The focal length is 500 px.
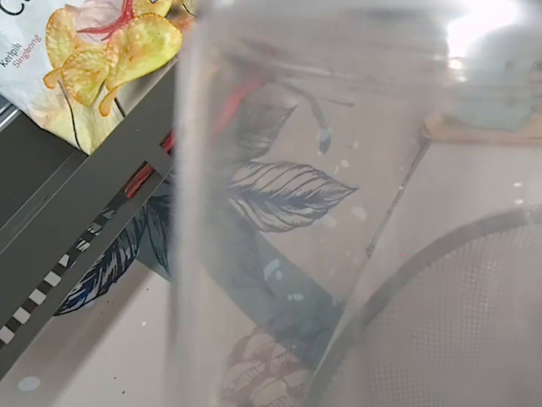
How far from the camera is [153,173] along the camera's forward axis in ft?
1.461

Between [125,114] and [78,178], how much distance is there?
0.063 meters

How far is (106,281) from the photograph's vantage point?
59.7cm

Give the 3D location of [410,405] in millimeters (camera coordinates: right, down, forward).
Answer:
(43, 57, 155)

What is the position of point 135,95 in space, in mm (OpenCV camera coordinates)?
(-103, -83, 438)

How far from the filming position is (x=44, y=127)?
18.75 inches

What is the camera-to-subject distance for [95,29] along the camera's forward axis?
462 mm

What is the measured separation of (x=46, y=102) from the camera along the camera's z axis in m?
0.472

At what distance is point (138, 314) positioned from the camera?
2.015 feet

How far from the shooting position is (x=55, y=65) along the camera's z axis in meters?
0.463

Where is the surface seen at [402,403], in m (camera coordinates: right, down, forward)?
(0.042, 0.058, 0.159)

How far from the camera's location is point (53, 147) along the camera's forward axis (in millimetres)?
510

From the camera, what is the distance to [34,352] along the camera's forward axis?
0.572 meters
